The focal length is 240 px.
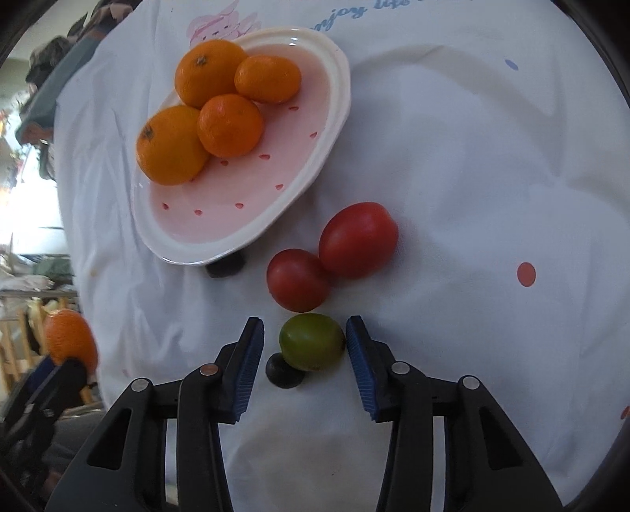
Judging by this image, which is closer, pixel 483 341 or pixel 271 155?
pixel 483 341

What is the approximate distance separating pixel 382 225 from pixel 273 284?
2.26 inches

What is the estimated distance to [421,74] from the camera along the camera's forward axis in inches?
3.79

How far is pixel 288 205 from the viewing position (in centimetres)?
10.7

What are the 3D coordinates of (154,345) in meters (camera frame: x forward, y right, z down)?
(0.166, -0.126, 0.070)

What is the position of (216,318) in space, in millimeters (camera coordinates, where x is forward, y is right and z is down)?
(151, -59, 38)

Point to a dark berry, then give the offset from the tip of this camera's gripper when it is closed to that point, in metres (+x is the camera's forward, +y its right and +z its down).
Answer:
[284,371], offset (-0.013, -0.012, 0.020)

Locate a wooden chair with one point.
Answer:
(24, 335)

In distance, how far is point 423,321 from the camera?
9.9 centimetres

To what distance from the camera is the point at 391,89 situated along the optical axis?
10.5cm

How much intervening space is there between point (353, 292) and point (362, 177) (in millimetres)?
58

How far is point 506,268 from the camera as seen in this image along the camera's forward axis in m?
0.078

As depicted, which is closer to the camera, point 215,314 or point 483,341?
point 483,341

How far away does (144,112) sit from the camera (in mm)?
197

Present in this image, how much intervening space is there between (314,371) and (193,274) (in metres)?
0.106

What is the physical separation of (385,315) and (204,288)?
4.64 inches

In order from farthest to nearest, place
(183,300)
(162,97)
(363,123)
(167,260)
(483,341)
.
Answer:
1. (162,97)
2. (183,300)
3. (167,260)
4. (363,123)
5. (483,341)

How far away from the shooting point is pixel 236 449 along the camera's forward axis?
12.8cm

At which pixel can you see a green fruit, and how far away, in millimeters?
(312, 341), 106 millimeters

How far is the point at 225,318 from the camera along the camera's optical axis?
14.9cm
